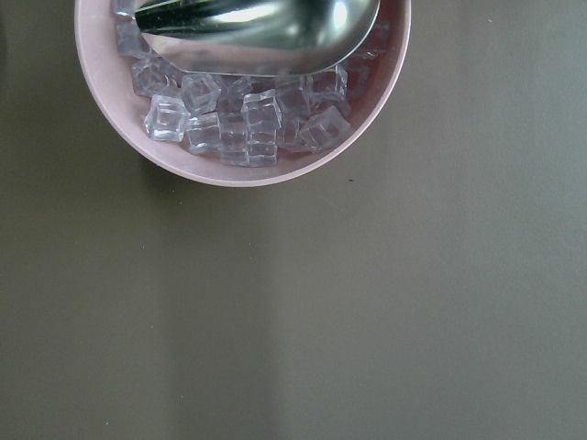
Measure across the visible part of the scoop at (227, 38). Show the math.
True span ≈ 13.7 cm
Edges: (144, 38), (364, 38)
Apparent span = 364 − 144 = 220 px
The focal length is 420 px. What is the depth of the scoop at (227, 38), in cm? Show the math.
Distance from the camera = focal length × true span ÷ apparent span = 420 × 13.7 ÷ 220 = 26.2 cm
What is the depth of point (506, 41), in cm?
32.9
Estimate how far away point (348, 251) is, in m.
0.35
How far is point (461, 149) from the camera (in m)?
0.34
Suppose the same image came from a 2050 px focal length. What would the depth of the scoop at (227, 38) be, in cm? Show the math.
Distance from the camera = focal length × true span ÷ apparent span = 2050 × 13.7 ÷ 220 = 127.7 cm
